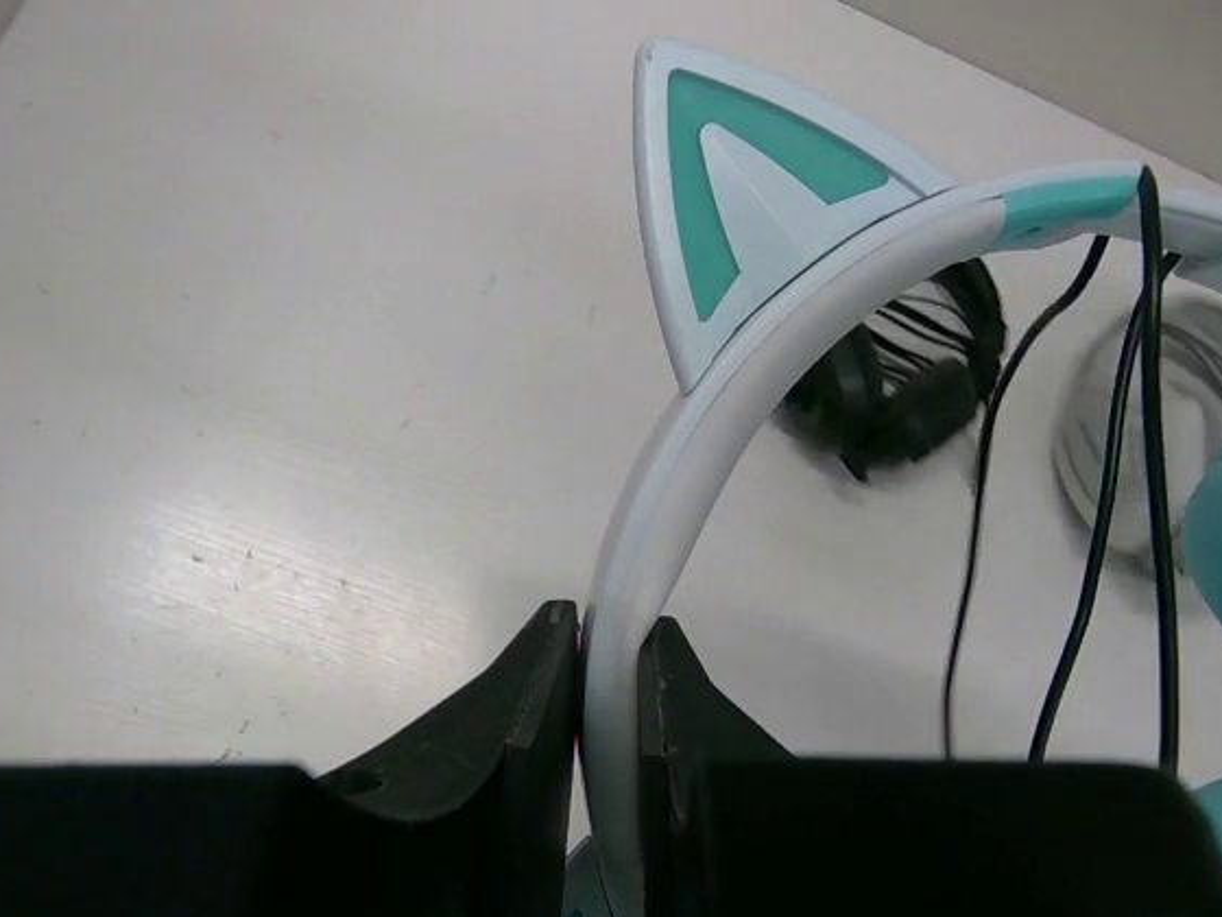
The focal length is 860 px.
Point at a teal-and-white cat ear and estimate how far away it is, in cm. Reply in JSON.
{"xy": [758, 173], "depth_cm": 12.9}
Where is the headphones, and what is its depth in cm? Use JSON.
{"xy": [791, 217], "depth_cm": 13.0}
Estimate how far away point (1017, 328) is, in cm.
60.7
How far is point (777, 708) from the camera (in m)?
0.507
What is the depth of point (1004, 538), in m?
0.568
